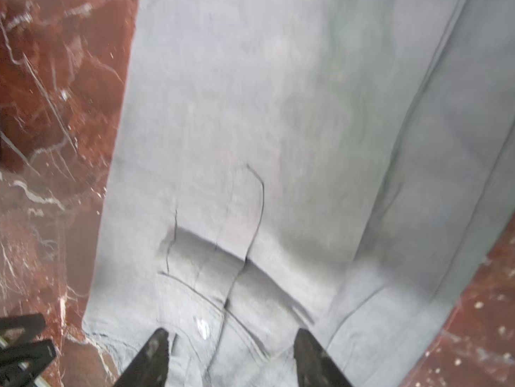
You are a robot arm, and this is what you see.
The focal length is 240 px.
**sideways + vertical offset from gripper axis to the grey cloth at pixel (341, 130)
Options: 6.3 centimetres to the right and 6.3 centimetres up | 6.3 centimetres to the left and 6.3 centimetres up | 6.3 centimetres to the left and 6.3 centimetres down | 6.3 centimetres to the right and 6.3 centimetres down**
6.3 centimetres to the right and 6.3 centimetres up

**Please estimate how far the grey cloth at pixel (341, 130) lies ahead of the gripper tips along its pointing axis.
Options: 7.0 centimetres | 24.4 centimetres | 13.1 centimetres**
7.0 centimetres

